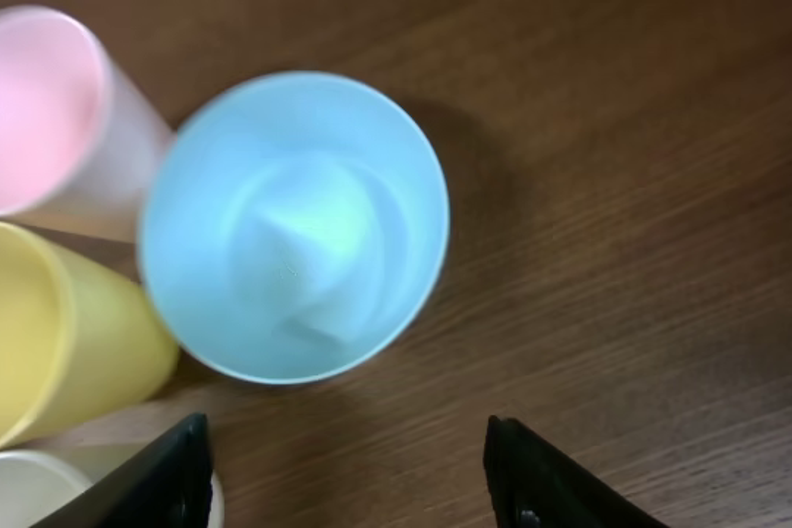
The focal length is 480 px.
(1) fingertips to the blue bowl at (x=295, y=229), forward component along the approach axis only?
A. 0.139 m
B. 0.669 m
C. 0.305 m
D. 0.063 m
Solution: A. 0.139 m
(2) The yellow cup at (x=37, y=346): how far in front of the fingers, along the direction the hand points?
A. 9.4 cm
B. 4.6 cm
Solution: A. 9.4 cm
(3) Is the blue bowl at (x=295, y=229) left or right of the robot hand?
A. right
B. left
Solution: B. left
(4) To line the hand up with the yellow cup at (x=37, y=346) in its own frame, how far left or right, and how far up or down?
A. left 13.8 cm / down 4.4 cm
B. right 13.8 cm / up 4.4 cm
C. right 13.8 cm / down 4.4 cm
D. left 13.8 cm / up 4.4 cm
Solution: A. left 13.8 cm / down 4.4 cm
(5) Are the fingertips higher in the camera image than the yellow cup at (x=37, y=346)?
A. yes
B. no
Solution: B. no
